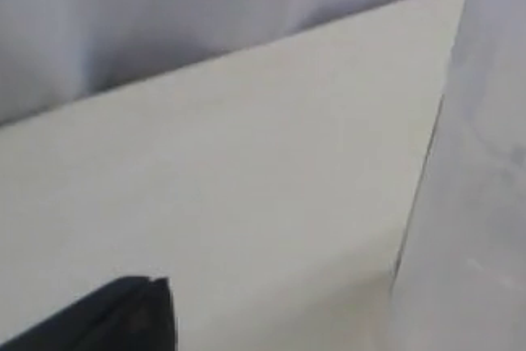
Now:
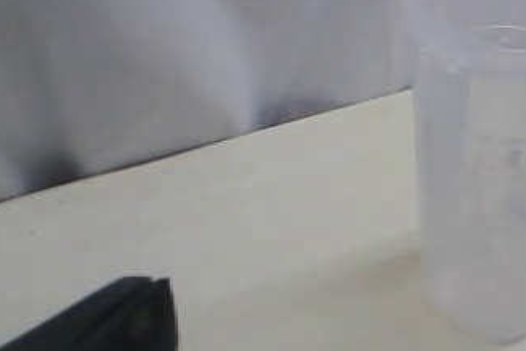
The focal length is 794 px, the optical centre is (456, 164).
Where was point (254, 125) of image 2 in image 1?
[87, 86]
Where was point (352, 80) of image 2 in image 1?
[228, 19]
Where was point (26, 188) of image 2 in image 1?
out of view
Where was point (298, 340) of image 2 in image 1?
out of view
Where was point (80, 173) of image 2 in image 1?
out of view
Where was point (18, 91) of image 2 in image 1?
out of view
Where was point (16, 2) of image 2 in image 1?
out of view
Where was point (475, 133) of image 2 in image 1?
out of view
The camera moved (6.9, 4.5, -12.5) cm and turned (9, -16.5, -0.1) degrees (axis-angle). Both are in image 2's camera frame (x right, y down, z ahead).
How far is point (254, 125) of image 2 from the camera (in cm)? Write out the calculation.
Match in image 1: (87, 86)
Lens distortion: small
With the camera's turn undone = (87, 86) rotated by (-9, 16.5, 0.1) degrees = (339, 213)
Disparity in y = 213 - 125 = 88 px
Pixels from centre = 213 - 164 = 49 px
Depth = (focal length · move down - pixels from centre · move ahead) / disparity = (794 · 4.5 - 49 · (-12.5)) / 88 = (3573 - (-612.5)) / 88 = 4185.5 / 88 = 47.6 cm
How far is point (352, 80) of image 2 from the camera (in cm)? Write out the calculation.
Match in image 1: (228, 19)
Lens distortion: small
With the camera's turn undone = (228, 19) rotated by (-9, 16.5, 0.1) degrees = (465, 149)
Disparity in x = 465 - 352 = 113 px
Pixels from centre = 465 - 456 = 9 px
Depth = (focal length · move right - pixels from centre · move ahead) / disparity = (794 · 6.9 - 9 · (-12.5)) / 113 = (5478.6 - (-112.5)) / 113 = 5591.1 / 113 = 49.5 cm
